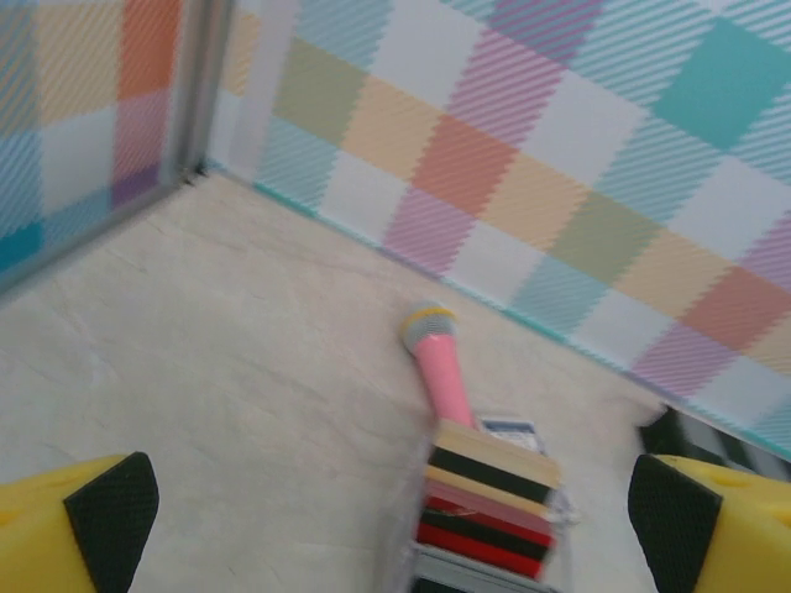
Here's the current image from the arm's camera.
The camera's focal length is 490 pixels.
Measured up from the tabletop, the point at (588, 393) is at 0 cm.
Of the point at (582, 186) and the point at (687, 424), the point at (582, 186) is higher.
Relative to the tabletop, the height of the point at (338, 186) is 4 cm.
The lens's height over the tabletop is 30 cm.
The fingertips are 22 cm off the tabletop.
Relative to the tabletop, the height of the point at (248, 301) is 0 cm.
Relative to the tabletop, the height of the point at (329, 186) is 3 cm.
